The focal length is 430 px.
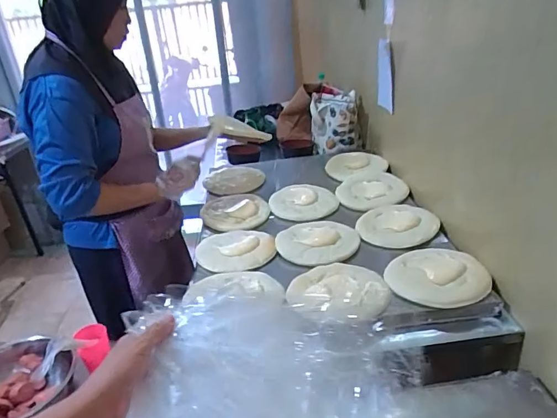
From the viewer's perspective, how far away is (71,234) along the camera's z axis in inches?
45.72

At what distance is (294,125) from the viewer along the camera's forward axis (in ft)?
6.57

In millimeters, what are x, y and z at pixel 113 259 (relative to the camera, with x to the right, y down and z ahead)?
(-445, 137, 1167)

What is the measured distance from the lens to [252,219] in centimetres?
121.9

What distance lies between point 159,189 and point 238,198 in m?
0.27

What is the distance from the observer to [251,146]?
1.77 m

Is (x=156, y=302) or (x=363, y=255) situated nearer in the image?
(x=156, y=302)

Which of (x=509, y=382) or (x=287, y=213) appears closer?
(x=509, y=382)

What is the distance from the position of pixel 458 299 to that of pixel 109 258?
871 millimetres

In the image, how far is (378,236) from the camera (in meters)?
1.09

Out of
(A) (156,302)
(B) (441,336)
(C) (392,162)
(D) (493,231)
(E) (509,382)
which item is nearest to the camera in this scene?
(A) (156,302)

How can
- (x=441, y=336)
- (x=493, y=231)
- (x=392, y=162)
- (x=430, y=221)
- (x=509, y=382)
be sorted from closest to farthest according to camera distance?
1. (x=509, y=382)
2. (x=441, y=336)
3. (x=493, y=231)
4. (x=430, y=221)
5. (x=392, y=162)

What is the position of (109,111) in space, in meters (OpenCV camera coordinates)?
(-0.416, -0.239, 1.064)

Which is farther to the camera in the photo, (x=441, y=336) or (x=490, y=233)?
(x=490, y=233)

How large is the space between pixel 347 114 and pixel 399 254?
2.503 ft

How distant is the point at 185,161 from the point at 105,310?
486 mm

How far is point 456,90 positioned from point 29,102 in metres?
1.04

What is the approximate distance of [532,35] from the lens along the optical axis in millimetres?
893

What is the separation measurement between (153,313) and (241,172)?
3.351 feet

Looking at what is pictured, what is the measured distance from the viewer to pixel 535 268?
2.747 ft

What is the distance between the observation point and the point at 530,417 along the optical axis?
674 millimetres

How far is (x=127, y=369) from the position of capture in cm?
41.9

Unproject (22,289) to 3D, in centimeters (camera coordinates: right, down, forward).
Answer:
(-143.3, 45.1, 242.4)
